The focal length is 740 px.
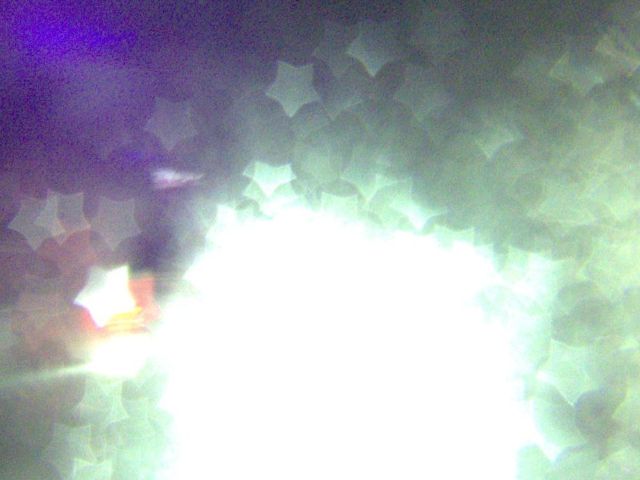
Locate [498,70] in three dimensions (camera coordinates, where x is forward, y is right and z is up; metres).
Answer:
(66.01, 14.89, 13.87)

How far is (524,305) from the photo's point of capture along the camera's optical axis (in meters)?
4.42

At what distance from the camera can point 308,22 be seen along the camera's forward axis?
123cm

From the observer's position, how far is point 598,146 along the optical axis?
211 feet

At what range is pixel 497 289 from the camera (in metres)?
4.53

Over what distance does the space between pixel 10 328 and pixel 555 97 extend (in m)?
65.8

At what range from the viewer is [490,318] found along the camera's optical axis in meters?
4.72

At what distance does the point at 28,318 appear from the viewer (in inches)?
224

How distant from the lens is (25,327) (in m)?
5.66

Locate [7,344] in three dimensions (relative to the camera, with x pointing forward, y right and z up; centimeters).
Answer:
(554, -245, -79)

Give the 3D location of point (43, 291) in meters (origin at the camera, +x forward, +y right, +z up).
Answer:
(5.94, -2.30, -0.42)

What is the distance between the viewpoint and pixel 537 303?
408 cm

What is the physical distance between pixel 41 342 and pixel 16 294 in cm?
44

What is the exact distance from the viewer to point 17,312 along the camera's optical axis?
563 cm
